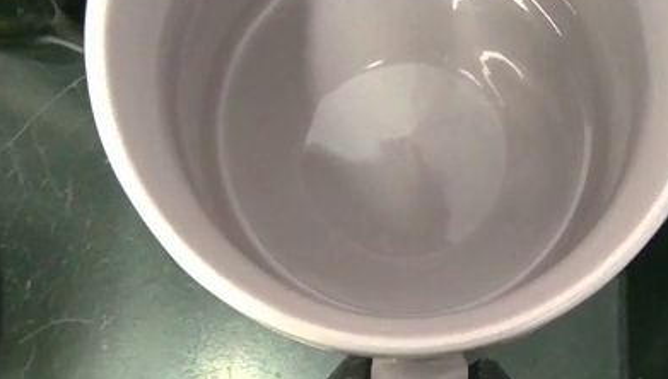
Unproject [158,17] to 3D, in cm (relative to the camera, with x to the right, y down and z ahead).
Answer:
(-2.6, -2.6, 12.2)

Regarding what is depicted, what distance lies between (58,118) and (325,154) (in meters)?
0.08

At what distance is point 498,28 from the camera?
0.15 meters

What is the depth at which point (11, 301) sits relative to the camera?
0.20 meters

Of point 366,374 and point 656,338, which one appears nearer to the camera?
point 366,374

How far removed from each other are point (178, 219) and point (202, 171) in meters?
0.02

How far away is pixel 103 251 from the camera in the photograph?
0.20m

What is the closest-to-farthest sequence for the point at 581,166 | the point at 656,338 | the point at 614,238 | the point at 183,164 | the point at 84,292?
the point at 614,238 < the point at 183,164 < the point at 581,166 < the point at 656,338 < the point at 84,292

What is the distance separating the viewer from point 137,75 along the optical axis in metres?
0.12

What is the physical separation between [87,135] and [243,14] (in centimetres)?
7.5

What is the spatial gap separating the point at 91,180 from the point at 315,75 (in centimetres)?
7.4

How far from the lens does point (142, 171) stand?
0.11 meters

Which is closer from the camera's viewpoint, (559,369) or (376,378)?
(376,378)

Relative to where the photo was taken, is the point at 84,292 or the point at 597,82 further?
the point at 84,292

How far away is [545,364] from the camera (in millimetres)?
183

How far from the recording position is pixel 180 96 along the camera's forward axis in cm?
12.9

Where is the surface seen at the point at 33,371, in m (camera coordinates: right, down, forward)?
(-0.076, 0.047, 0.195)

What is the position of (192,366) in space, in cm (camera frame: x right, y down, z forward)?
(-3.6, 4.5, 19.1)

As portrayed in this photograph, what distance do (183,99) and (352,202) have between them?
0.136ft

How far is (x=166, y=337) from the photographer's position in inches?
7.59

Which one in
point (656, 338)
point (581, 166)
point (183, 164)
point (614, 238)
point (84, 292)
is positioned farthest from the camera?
point (84, 292)

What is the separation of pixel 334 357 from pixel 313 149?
0.196 ft

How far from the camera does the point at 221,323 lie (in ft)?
0.63
